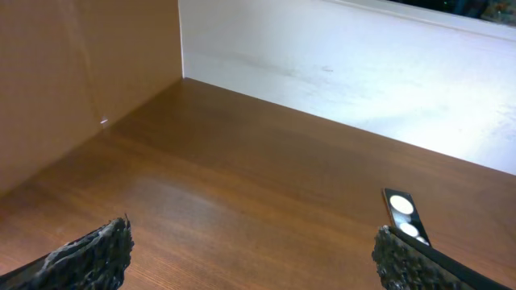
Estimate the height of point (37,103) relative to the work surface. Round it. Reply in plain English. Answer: Its height is 14 cm.
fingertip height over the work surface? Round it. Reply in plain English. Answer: The drop is 37 cm.
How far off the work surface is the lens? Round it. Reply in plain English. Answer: It's 45 cm up.
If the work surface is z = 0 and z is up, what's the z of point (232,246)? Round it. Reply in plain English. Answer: It's 0 cm up.
